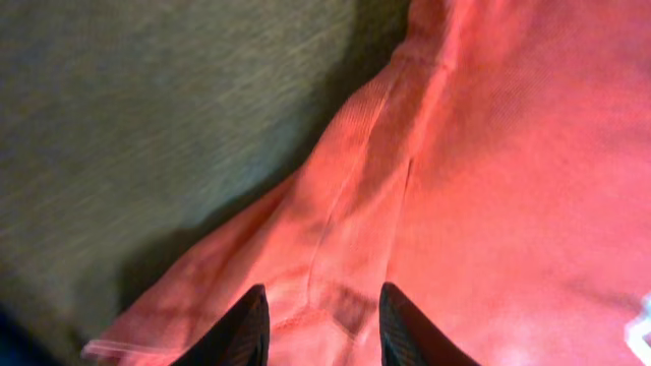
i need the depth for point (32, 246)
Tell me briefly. 15.6 cm, roughly.
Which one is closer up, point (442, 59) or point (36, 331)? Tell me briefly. I'd say point (442, 59).
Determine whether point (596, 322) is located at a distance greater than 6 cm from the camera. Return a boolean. true
